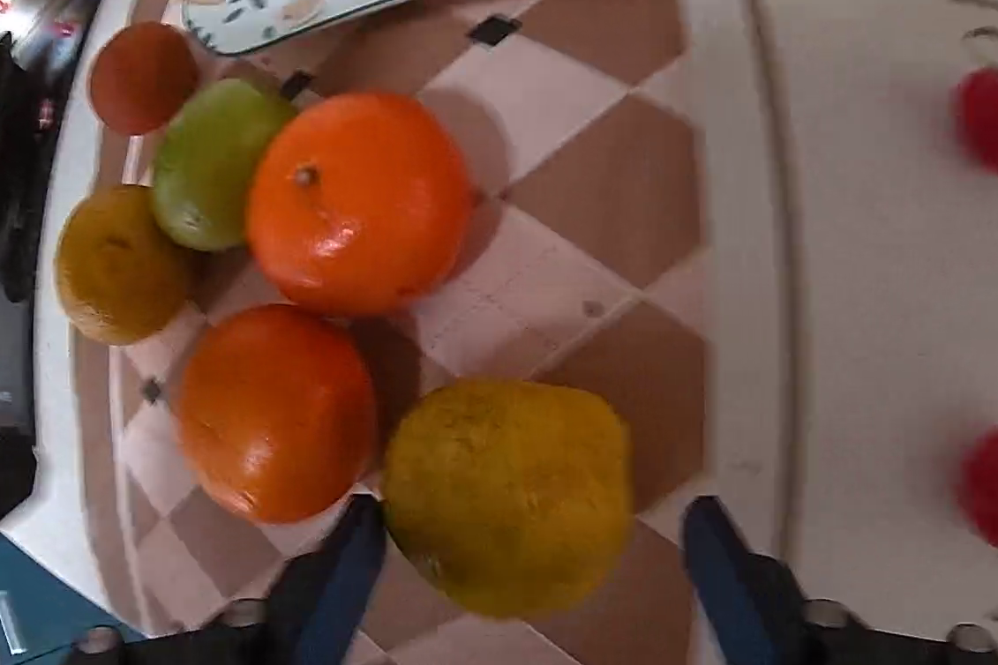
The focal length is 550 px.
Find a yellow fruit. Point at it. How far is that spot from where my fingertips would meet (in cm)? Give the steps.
Where the fingertips would meet: pixel (537, 514), depth ≈ 12.9 cm
Yellow fruit: pixel (504, 479), depth ≈ 10.0 cm
Forward = object depth − fingertip depth = 10.0 − 12.9 = -2.9 cm
Right of the fingertips ≈ -0.7 cm
Down from the fingertips ≈ -1.5 cm
Distance = √(forward² + right² + down²) = √((-2.9)² + (-0.7)² + (-1.5)²) = 3.3 cm
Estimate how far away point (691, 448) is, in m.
0.14
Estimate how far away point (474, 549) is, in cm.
10.0
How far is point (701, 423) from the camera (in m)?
0.14
